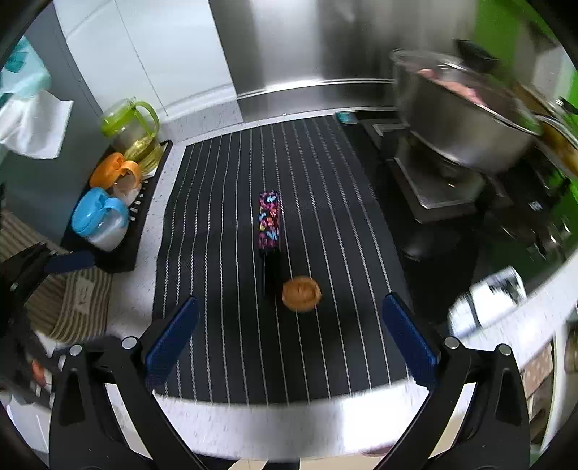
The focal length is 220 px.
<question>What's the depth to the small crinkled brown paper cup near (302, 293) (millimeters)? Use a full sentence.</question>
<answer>The small crinkled brown paper cup near (302, 293) has a depth from the camera of 212 mm.</answer>
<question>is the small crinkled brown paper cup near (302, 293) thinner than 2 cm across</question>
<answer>nope</answer>
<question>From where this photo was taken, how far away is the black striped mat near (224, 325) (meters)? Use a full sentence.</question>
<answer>The camera sees the black striped mat near (224, 325) at a depth of 0.219 m.</answer>
